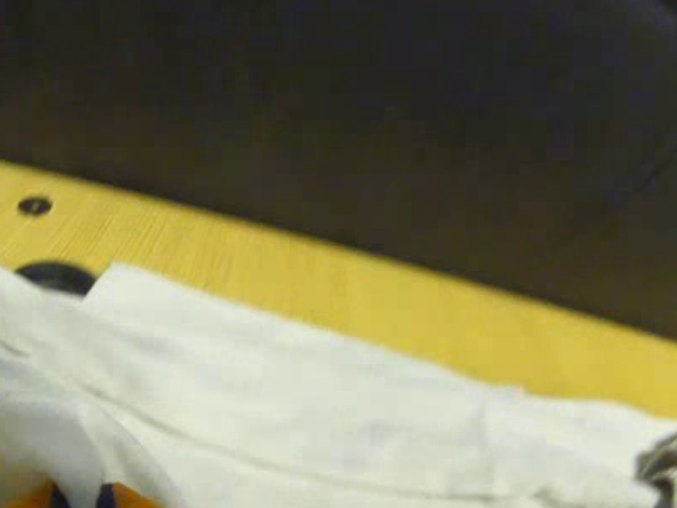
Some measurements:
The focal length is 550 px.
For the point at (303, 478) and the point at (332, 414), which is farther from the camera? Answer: the point at (332, 414)
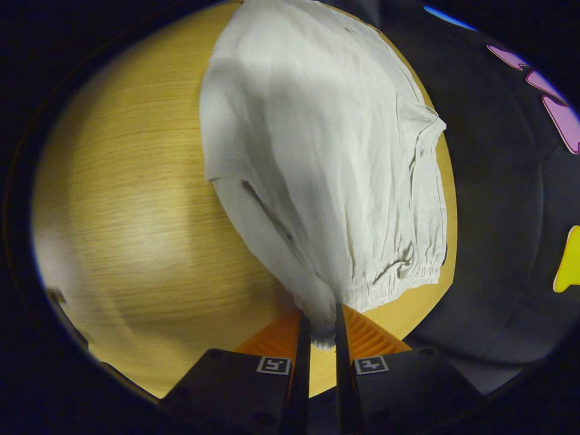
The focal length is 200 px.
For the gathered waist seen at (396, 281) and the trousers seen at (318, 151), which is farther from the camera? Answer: the gathered waist
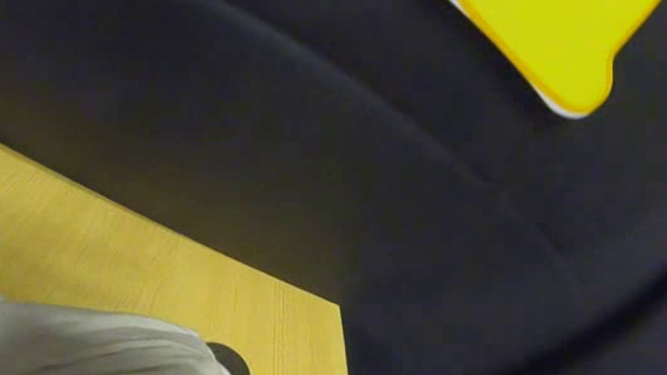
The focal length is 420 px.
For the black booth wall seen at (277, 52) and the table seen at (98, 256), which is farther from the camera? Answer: the table
